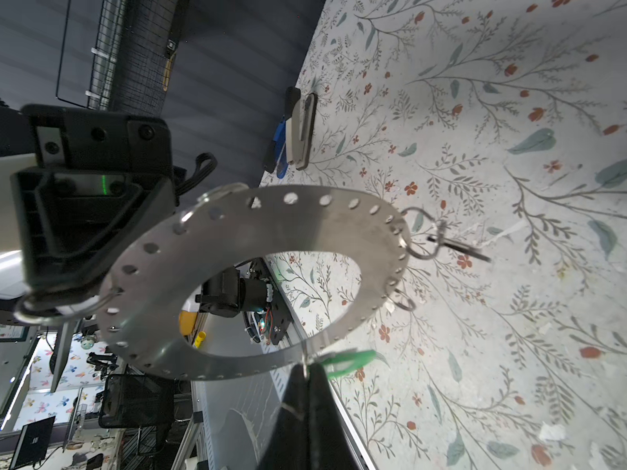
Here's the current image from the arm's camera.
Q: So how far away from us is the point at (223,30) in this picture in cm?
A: 57.6
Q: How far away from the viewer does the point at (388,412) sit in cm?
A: 30.4
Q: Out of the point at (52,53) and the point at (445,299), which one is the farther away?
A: point at (52,53)
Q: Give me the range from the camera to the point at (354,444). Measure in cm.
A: 33.3
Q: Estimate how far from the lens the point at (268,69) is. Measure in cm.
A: 64.8
